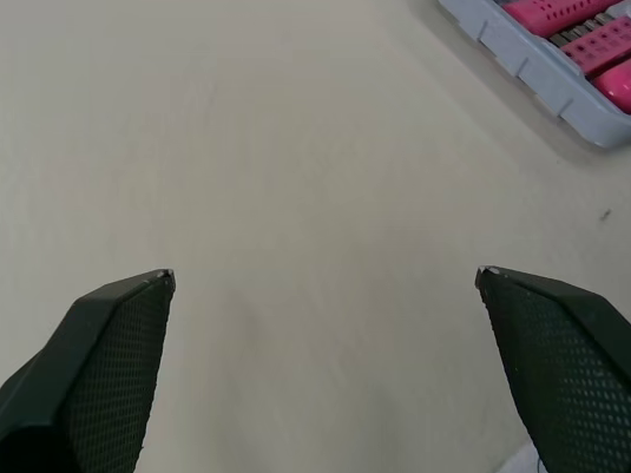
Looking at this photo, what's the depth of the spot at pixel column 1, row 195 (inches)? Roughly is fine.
About 6 in.
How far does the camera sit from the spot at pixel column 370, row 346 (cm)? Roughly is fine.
It's about 15 cm away.
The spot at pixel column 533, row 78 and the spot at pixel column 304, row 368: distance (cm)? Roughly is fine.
About 16 cm.
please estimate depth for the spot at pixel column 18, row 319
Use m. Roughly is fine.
Looks like 0.14 m.
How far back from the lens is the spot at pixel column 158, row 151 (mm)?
I'd say 176 mm.
